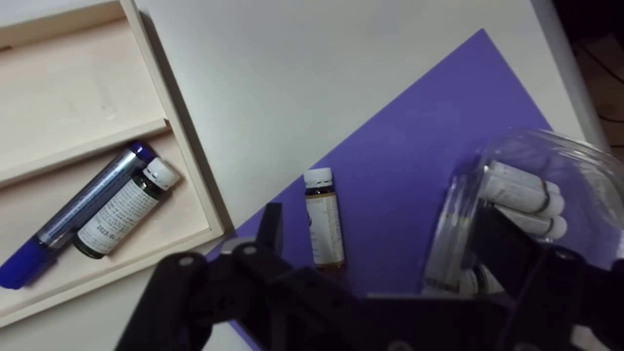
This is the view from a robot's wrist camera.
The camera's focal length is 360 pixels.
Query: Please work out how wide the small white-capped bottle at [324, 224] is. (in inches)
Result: around 0.9 inches
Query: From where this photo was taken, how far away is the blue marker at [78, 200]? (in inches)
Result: around 9.4 inches
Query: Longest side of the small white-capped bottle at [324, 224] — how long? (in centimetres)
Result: around 7.5 centimetres
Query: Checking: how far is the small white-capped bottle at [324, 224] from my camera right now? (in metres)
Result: around 0.271 metres
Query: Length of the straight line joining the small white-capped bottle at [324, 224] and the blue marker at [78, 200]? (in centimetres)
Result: around 17.0 centimetres
